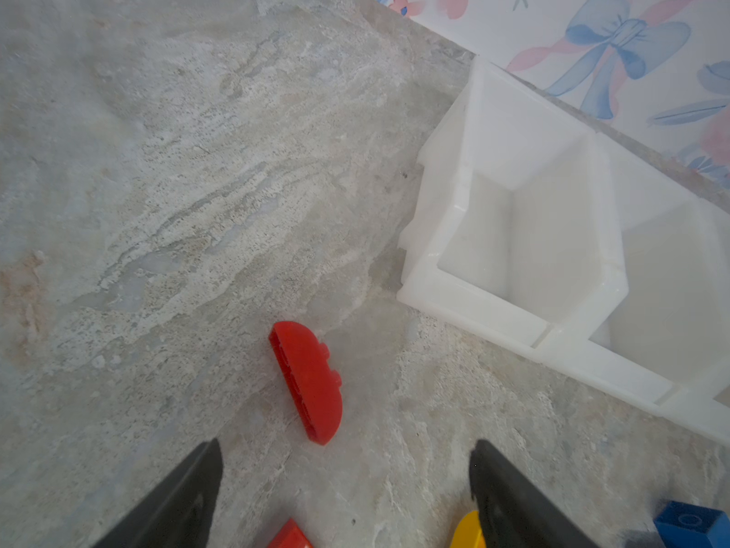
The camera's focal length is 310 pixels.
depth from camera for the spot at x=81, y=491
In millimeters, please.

Around 134 mm.

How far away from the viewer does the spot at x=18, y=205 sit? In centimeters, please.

It's about 16.4 cm away.

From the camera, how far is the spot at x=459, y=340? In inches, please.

About 9.6 in.

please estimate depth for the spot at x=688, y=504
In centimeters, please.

25.7 cm or so.

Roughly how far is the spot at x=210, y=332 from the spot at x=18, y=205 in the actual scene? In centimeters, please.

The distance is about 12.7 cm.

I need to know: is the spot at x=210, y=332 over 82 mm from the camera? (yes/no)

yes

